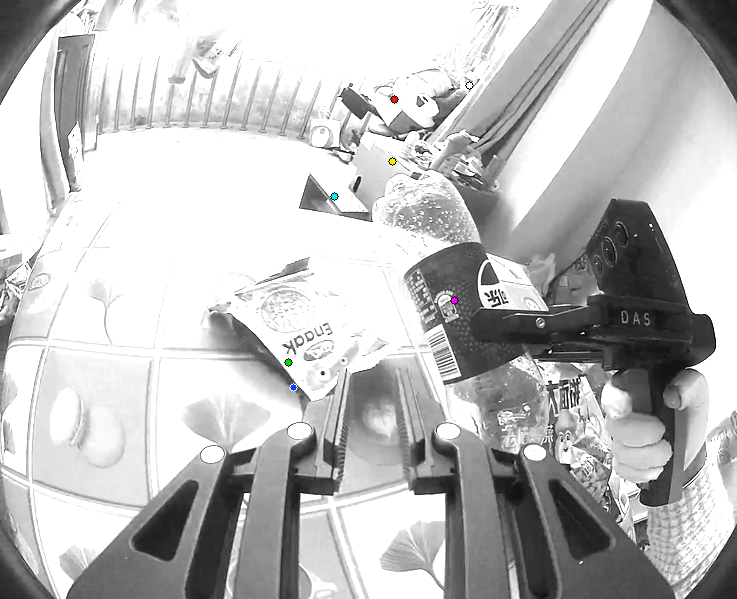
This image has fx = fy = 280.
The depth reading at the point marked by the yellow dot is thirty-five inches.
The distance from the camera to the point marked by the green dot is seven inches.
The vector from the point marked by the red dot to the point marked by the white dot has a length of eighteen inches.
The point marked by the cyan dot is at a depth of thirty-eight inches.
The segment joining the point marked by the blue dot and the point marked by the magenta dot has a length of five inches.
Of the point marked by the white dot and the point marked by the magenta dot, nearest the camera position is the point marked by the magenta dot.
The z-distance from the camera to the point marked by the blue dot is seven inches.
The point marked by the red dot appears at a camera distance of forty-six inches.
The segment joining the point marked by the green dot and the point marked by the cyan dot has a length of thirty-six inches.
